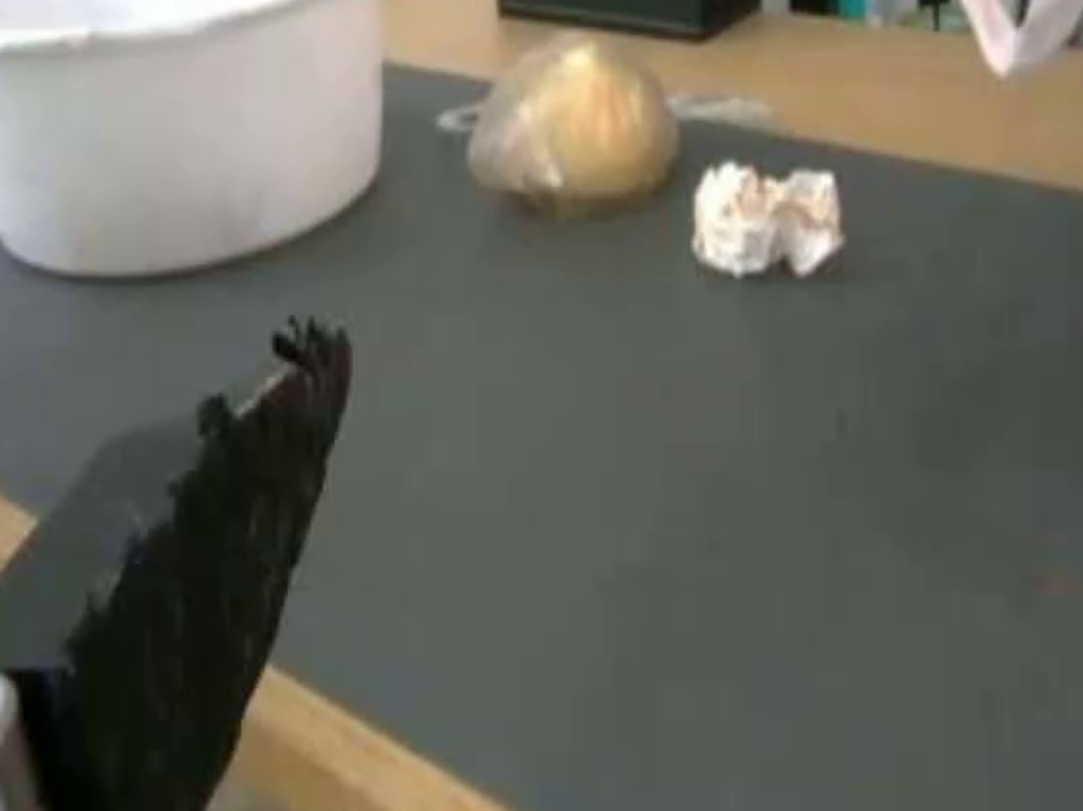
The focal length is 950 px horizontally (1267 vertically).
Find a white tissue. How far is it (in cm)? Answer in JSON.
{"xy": [755, 222], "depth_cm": 43.0}
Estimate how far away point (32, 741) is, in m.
0.073
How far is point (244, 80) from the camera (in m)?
0.418
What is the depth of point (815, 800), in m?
0.240
